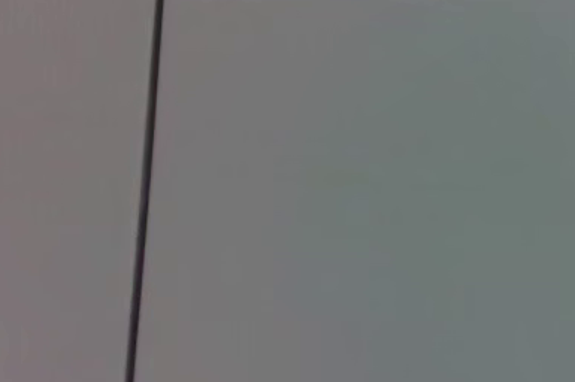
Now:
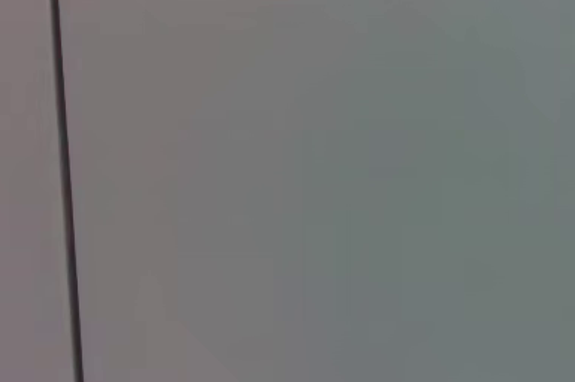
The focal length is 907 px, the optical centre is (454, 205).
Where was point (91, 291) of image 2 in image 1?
[156, 266]
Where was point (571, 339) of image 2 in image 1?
out of view
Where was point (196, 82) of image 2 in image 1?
[290, 71]
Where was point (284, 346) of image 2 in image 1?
[341, 350]
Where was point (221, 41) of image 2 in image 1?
[320, 33]
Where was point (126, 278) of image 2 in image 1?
[193, 258]
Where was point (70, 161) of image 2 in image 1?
[154, 133]
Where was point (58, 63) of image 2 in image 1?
[156, 32]
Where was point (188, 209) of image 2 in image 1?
[265, 197]
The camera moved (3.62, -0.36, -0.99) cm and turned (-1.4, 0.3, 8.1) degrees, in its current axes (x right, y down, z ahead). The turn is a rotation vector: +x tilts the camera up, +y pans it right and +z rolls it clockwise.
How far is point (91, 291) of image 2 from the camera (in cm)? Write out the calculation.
In image 1: (156, 266)
Lens distortion: small
Corrected for the turn = (156, 266) rotated by (1.4, -0.3, -8.1) degrees = (161, 286)
Parallax in x = 161 - 91 = 70 px
Pixels from centre = 161 - 454 = -293 px
Depth = (focal length * move right - pixels from centre * move ahead) / parallax = (907 * 3.62 - (-293) * (-0.99)) / 70 = (3283.34 - 290.07) / 70 = 2993.27 / 70 = 42.8 cm
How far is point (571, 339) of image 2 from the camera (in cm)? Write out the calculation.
In image 1: out of view, so can't triangulate
Depth: about 45.3 cm
